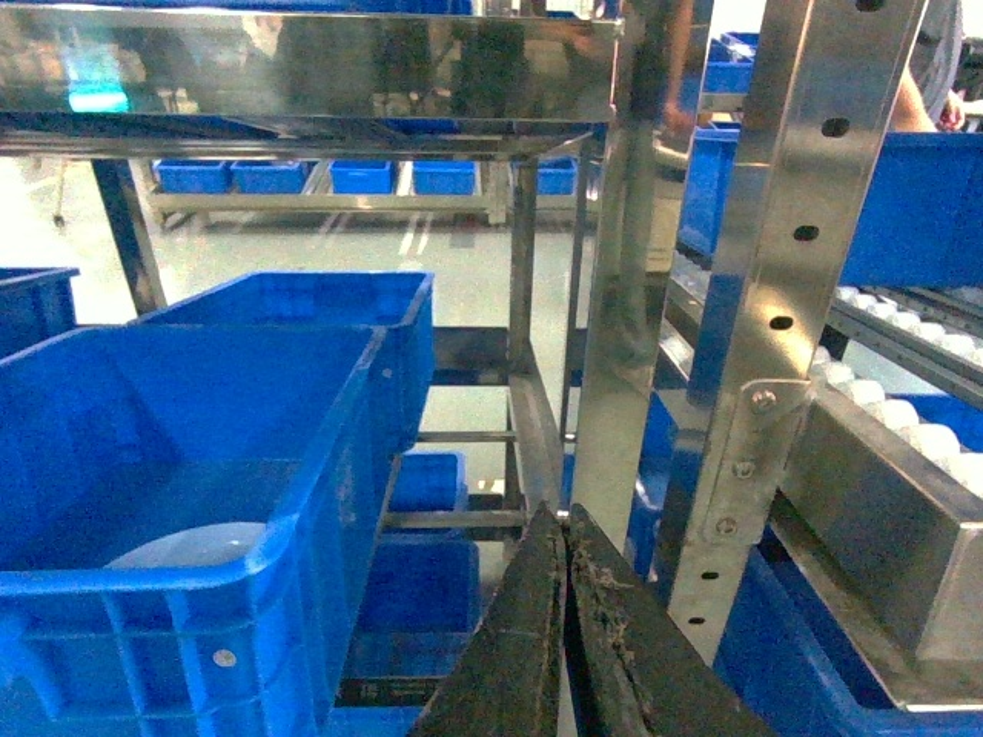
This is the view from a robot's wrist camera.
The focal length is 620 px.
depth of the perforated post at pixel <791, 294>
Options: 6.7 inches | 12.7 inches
12.7 inches
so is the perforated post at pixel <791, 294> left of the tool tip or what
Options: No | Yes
No
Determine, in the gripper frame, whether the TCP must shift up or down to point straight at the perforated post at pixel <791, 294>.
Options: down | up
down
